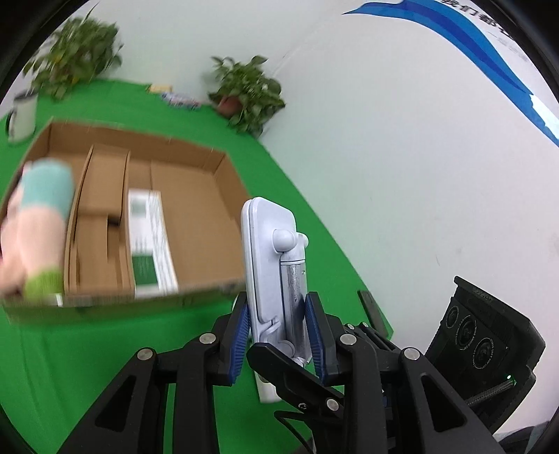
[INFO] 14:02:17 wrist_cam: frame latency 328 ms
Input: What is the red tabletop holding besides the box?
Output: The tabletop is green, not red, and it also holds potted plants and a mug.
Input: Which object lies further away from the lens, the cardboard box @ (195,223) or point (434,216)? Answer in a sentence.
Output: Between the cardboard box @ (195,223) and point (434,216), the more distant from the lens is point (434,216).
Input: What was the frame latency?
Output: The logged frame latency was 328 ms.
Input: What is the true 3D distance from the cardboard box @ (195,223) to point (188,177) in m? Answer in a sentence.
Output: The direct distance between the cardboard box @ (195,223) and point (188,177) works out to 0.139 m.
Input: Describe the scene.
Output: A black gripper with blue-lined fingers is at a white object with a rounded knob, above a green surface. To the left is an open brown box with a few things inside, including a soft-looking pink, teal and green item. Leafy plants and a mug are at the back, by a white wall.
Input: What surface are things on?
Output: They are on a bright green surface next to a white wall.
